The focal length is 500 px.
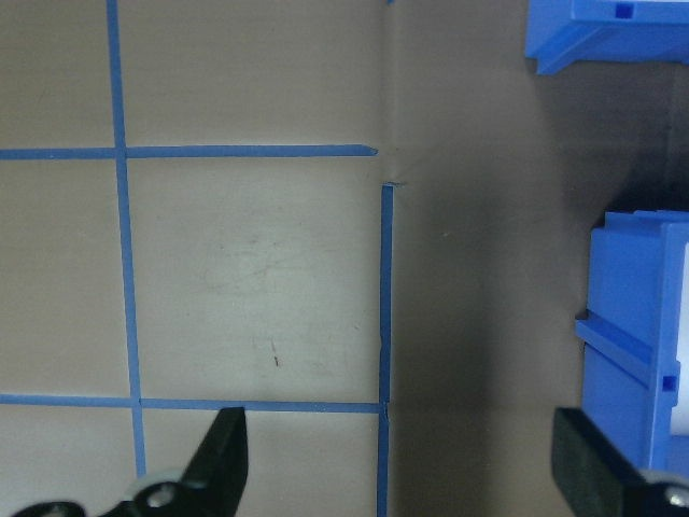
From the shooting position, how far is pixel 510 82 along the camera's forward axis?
0.427 metres

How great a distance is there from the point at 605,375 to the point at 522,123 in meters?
0.223

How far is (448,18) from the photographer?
0.423m

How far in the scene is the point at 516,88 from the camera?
1.403ft

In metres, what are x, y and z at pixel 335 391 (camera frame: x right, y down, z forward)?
(-0.013, 0.127, 0.476)

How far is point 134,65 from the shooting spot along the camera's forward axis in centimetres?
44.4

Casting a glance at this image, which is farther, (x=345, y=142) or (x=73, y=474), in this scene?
(x=73, y=474)

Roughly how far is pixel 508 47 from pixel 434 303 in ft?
0.755

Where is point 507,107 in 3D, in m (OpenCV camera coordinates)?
(0.137, -0.131, 0.430)

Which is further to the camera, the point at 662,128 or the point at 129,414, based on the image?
the point at 129,414

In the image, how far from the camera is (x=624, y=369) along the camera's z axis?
1.220 ft

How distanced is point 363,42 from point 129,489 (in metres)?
0.487

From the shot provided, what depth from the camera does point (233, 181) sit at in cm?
45.3

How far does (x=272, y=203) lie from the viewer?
1.489 feet

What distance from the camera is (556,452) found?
5.41 inches

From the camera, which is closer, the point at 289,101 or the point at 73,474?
the point at 289,101

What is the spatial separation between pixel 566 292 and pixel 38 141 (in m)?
0.504

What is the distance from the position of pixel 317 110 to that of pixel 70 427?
39.6 centimetres

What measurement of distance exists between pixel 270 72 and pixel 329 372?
27.8 cm

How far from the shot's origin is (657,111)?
0.423 meters

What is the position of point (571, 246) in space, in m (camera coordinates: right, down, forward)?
(0.198, -0.012, 0.444)
